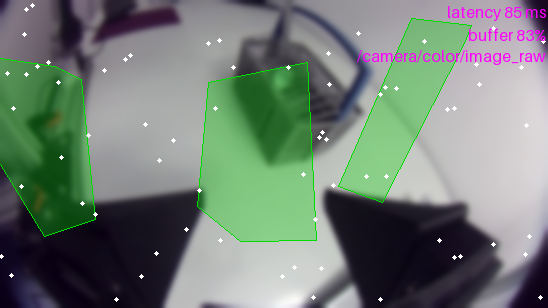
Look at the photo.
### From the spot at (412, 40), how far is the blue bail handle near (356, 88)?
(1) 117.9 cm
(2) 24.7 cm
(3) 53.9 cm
(3)

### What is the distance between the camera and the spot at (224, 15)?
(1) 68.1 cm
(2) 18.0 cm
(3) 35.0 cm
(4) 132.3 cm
(1)

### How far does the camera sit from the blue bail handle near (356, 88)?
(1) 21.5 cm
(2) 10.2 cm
(1)

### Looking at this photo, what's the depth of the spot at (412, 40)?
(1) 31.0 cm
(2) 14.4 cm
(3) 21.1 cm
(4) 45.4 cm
(4)

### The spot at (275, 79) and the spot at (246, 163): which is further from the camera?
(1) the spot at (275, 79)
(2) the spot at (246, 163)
(2)

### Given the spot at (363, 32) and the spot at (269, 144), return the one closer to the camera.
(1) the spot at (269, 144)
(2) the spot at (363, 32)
(1)

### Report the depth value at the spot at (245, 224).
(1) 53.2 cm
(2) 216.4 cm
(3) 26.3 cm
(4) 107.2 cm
(3)

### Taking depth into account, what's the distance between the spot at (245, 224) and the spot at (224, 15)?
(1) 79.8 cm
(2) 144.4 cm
(1)

